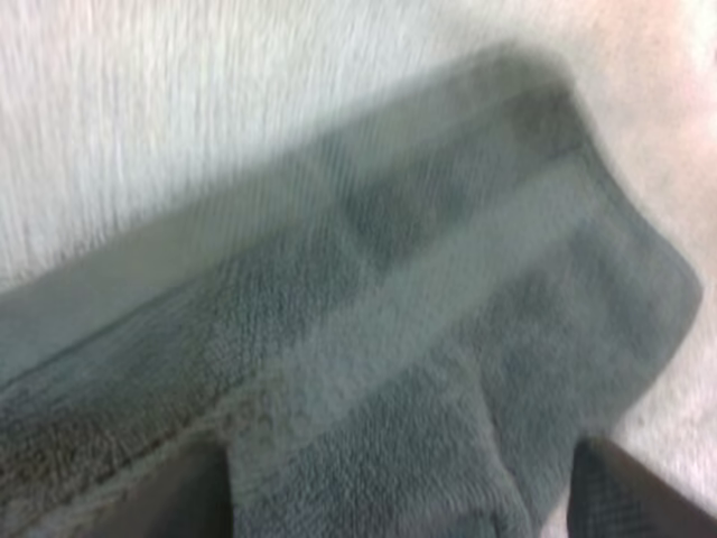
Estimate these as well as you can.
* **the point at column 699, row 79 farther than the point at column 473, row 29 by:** 4.0 in
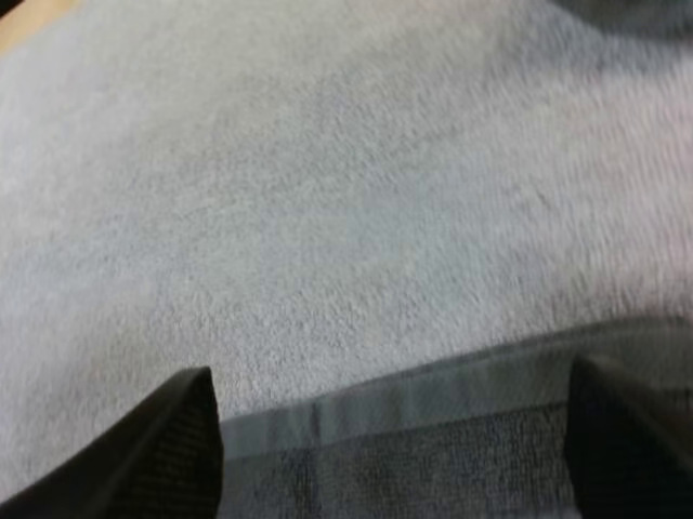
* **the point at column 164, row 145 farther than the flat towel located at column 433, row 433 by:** 5.5 in
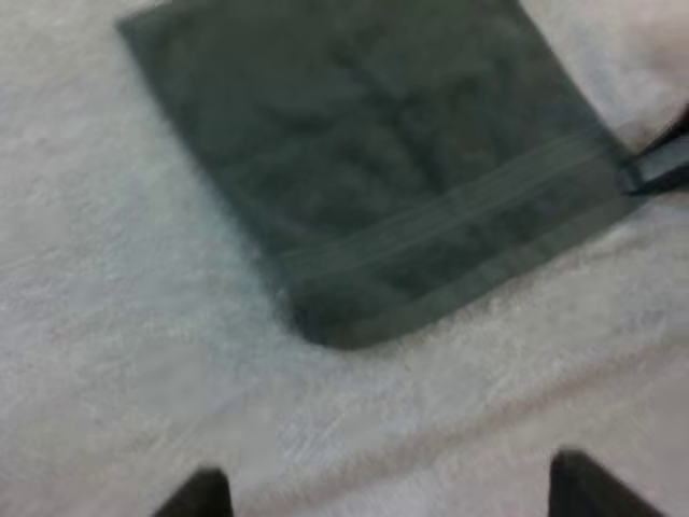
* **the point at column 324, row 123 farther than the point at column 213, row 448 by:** 2.9 in
